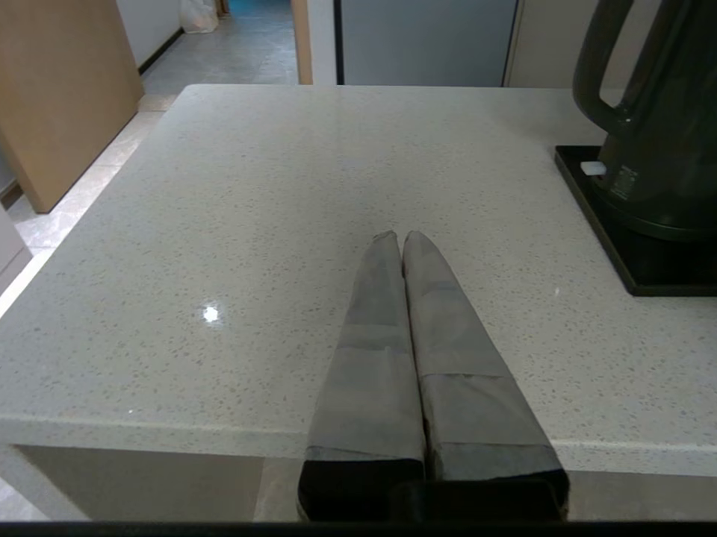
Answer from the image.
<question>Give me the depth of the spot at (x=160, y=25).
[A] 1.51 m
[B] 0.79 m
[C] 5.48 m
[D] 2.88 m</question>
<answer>D</answer>
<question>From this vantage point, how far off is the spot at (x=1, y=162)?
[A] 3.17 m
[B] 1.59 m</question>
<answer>B</answer>
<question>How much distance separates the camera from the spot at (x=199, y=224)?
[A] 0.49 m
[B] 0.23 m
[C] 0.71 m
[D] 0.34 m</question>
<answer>A</answer>
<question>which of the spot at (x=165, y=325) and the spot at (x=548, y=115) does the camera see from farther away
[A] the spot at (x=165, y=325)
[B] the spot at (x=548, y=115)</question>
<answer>B</answer>
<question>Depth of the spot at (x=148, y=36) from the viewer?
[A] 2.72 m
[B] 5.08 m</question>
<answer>A</answer>
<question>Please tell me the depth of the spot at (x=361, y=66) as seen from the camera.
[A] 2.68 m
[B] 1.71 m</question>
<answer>B</answer>
